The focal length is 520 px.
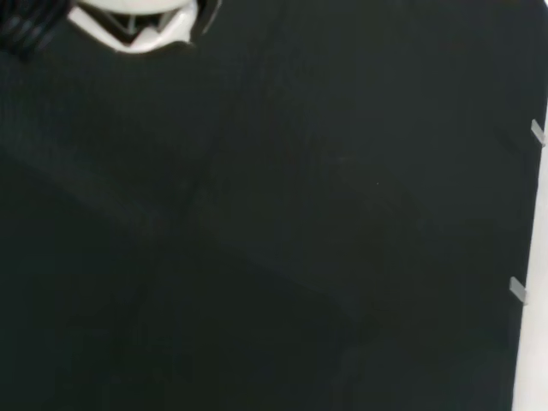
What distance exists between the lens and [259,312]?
399mm

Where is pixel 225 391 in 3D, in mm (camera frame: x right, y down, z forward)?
(-36, 130, 368)

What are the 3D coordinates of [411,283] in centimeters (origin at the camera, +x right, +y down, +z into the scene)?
(13.8, 7.9, 53.5)

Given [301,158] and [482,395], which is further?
[482,395]

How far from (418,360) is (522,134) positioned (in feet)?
1.374

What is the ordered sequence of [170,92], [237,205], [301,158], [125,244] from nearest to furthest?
[125,244] → [170,92] → [237,205] → [301,158]

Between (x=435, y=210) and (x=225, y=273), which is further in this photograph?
(x=435, y=210)

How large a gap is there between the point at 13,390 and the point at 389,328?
33.2 cm

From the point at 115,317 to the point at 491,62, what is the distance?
629mm

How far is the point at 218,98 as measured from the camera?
15.70 inches

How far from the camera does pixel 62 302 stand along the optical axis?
303 mm

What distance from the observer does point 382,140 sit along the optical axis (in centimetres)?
53.6

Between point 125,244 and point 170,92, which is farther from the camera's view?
point 170,92

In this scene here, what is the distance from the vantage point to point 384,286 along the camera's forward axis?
1.658ft

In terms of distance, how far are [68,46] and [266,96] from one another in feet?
0.533

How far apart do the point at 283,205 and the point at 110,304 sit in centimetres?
16.5

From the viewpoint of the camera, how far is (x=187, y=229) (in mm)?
365

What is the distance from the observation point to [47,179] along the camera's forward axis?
30.6 centimetres

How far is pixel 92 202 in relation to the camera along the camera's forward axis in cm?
32.2

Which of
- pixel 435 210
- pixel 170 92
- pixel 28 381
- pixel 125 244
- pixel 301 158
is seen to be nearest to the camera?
pixel 28 381

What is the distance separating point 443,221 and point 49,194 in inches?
16.97

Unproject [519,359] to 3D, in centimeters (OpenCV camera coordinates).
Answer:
(30.3, 19.1, 65.9)

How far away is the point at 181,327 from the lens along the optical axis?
352mm
